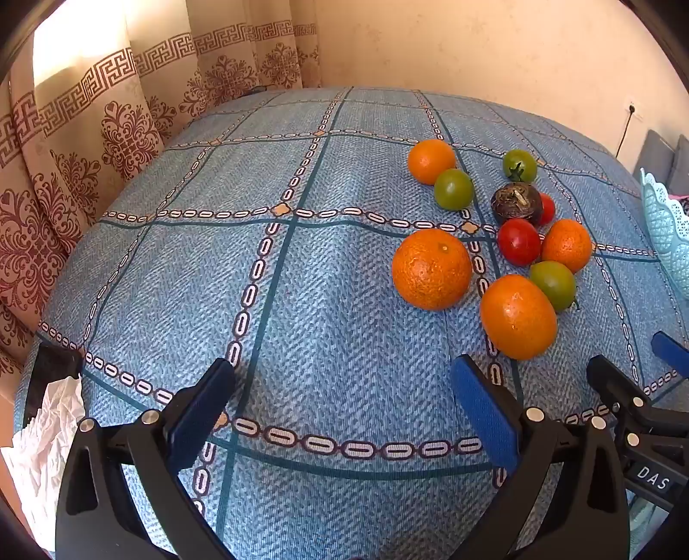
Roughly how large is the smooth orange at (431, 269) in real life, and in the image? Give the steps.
Real size ≈ 3.7 cm
Edges: (398, 247), (465, 292)
Apparent size = sqrt((465 - 398)^2 + (292 - 247)^2) = 81 px
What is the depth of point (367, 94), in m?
0.341
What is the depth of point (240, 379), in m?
0.107
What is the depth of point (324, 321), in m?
0.122
